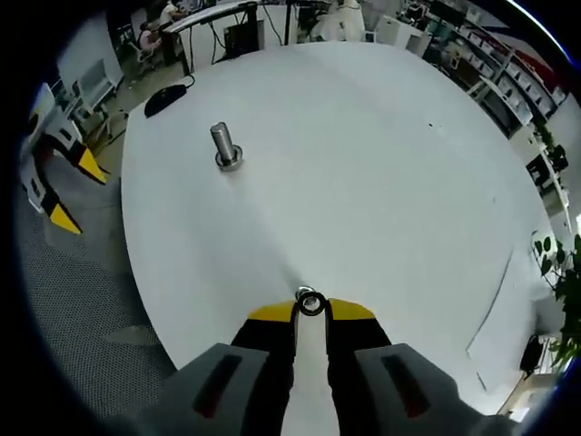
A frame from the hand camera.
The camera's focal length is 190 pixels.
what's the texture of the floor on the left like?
grey and speckled, like carpet
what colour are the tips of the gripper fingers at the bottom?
they're yellow.
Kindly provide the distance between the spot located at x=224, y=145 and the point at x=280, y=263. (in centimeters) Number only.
14.8
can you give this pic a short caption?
robot gripper holding a small metal part over a table
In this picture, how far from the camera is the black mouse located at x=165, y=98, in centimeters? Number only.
28.7
